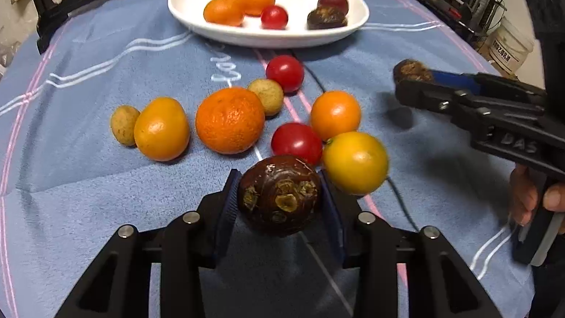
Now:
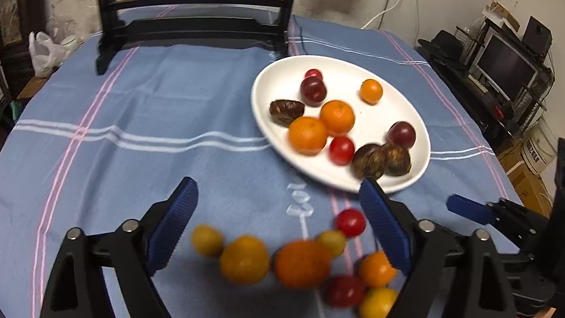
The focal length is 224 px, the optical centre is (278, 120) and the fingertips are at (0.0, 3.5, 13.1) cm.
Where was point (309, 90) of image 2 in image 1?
out of view
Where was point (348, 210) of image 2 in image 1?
[277, 59]
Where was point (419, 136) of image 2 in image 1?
[352, 2]
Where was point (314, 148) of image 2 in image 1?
[233, 20]
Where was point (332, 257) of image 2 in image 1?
[268, 106]
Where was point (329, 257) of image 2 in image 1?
[262, 104]
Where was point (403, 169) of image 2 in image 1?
[337, 22]
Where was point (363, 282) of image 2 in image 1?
[318, 133]
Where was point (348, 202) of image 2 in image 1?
[277, 56]
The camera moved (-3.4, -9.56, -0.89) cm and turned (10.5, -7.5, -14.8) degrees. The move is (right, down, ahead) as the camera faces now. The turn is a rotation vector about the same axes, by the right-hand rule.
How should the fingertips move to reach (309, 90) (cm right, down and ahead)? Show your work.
Same point in image 1: out of view, so can't triangulate
Depth ≈ 29.3 cm
Right of the camera ≈ 4.2 cm
Down from the camera ≈ -4.0 cm
Offset = (right, down, depth) − fingertips = (4.2, -4.0, 29.3) − (0.0, 3.5, 13.1) = (4.2, -7.5, 16.2) cm
Between the fingers? no
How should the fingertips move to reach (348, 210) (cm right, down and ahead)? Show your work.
Same point in image 1: (277, 59)
Lens distortion: too large to triangulate
Depth ≈ 18.6 cm
Right of the camera ≈ 6.5 cm
Down from the camera ≈ 8.3 cm
Offset = (right, down, depth) − fingertips = (6.5, 8.3, 18.6) − (0.0, 3.5, 13.1) = (6.5, 4.8, 5.5) cm
Between the fingers? no
